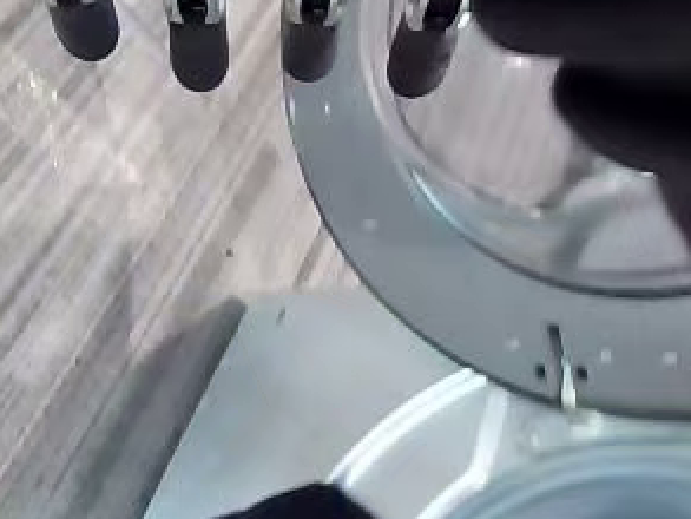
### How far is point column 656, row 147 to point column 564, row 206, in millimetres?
The actual distance between point column 656, row 147 and point column 564, row 206 is close to 387 millimeters.

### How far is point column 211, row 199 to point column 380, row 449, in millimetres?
The actual distance between point column 211, row 199 and point column 380, row 449 is close to 329 millimeters.

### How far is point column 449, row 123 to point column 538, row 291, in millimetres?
The actual distance between point column 449, row 123 and point column 538, row 291 is close to 121 millimeters.

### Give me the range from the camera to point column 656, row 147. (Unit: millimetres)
The camera is separated from point column 656, row 147 by 64 millimeters.

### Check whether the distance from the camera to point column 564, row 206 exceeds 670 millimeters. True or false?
False.

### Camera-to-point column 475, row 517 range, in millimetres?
The depth at point column 475, row 517 is 467 millimeters.

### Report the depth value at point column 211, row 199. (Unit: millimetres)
The distance from the camera to point column 211, row 199 is 722 millimeters.

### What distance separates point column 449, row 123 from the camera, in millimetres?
The range from the camera to point column 449, row 123 is 453 millimeters.

